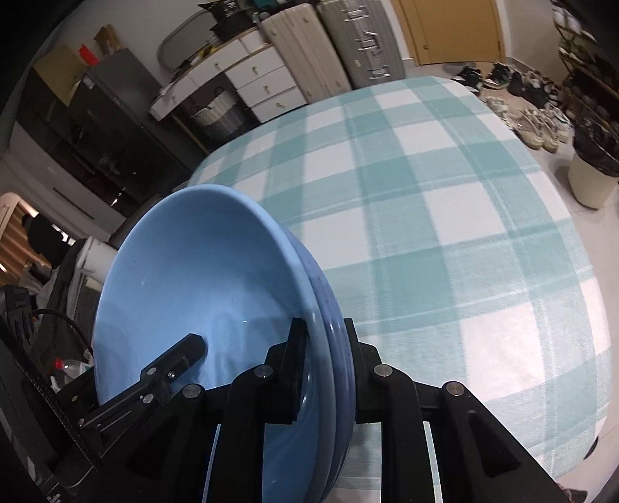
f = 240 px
* **which farther the bowls seen at 201,279 vs the table seen at 445,217:** The table
* **straight-line distance the bowls seen at 201,279 to the point at 464,178:** 28.9 cm
* **distance between the point at 344,66 and the table seen at 445,217:** 140.7 cm
